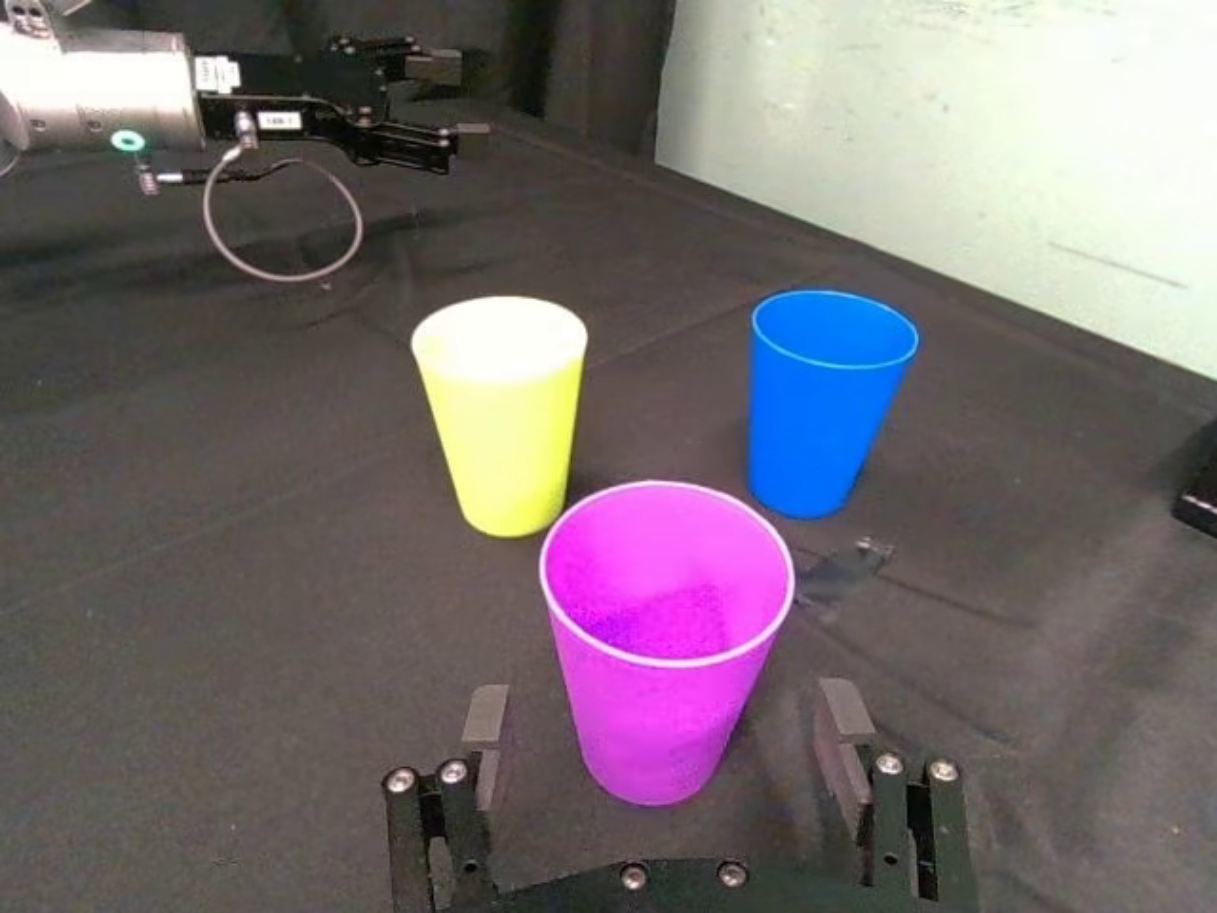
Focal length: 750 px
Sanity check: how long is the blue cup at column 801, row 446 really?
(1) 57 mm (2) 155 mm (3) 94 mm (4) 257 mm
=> 3
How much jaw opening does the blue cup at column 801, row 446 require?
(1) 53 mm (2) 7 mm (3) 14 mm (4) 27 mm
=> 1
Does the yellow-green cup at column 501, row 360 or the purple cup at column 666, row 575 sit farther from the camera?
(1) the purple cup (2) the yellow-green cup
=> 2
